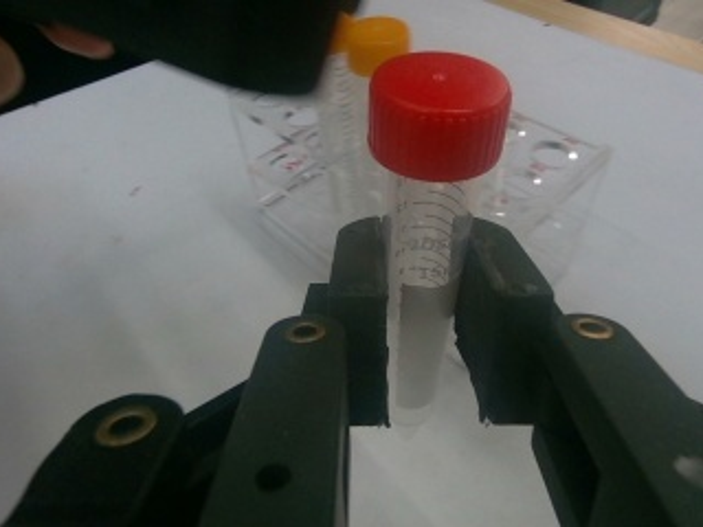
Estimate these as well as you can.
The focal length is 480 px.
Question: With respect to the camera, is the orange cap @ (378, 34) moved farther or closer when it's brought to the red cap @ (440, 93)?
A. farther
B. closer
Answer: B

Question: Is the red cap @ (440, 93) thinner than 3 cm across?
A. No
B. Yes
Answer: B

